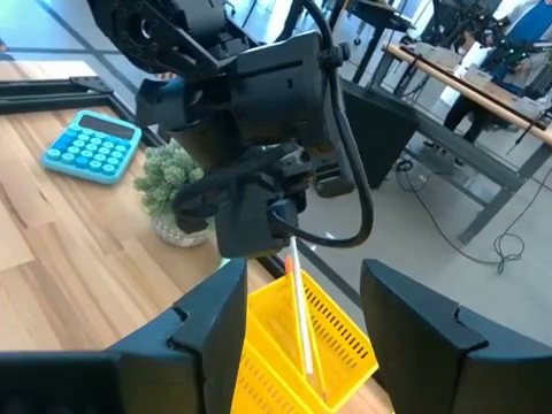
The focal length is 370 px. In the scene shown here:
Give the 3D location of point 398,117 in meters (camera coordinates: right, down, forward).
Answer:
(0.777, -0.564, 2.371)

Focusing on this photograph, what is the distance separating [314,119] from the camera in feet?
0.80

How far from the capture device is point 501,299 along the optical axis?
2198 millimetres

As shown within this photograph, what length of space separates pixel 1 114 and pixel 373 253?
183.2cm

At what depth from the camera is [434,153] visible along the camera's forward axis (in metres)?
2.80

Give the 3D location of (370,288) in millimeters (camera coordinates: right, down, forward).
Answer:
(25, 21, 97)

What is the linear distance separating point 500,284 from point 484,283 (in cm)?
14.5

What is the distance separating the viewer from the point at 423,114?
98.69 inches

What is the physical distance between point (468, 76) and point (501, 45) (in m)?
0.34

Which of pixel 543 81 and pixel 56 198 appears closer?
pixel 56 198

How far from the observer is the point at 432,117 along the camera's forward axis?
8.414ft

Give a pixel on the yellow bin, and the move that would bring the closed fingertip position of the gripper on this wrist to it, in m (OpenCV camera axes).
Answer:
[336, 334], offset (0.067, 0.142, 0.364)

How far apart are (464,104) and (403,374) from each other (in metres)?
3.19

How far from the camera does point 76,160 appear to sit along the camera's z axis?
0.55 metres

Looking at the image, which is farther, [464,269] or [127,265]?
[464,269]

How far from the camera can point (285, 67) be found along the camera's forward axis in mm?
244

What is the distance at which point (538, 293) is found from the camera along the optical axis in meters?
2.39

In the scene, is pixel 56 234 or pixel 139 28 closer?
pixel 139 28
